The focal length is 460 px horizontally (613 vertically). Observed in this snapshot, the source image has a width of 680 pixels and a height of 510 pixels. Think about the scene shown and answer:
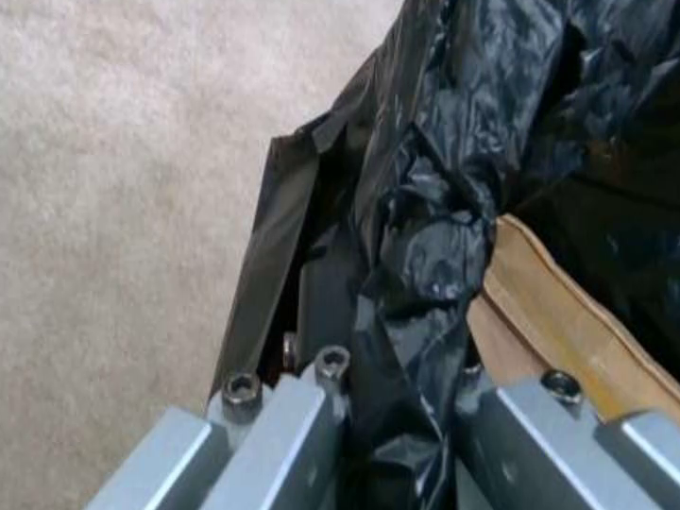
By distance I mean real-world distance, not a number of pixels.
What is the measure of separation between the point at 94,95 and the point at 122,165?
95 mm

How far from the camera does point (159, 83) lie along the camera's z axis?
2.164 feet

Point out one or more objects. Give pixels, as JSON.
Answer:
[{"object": "black liner", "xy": [439, 197]}]

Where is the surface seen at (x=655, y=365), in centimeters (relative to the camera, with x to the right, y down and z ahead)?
(12.3, 3.3, 18.3)

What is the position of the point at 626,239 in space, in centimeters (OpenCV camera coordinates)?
(12.5, -0.5, 20.4)

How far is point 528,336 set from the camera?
190 millimetres

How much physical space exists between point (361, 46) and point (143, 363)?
764 millimetres

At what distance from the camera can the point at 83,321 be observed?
447mm

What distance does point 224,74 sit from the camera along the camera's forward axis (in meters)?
0.748

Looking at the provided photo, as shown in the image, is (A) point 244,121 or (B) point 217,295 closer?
(B) point 217,295

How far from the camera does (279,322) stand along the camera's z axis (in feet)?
0.427

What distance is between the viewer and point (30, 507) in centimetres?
36.0

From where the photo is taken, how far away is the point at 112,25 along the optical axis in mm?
669

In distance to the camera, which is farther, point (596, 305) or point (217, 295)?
point (217, 295)

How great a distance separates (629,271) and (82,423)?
0.424 meters

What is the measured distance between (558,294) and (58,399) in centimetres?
41.2

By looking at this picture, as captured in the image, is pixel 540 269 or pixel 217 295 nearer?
pixel 540 269

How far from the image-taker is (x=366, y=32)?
1095 millimetres
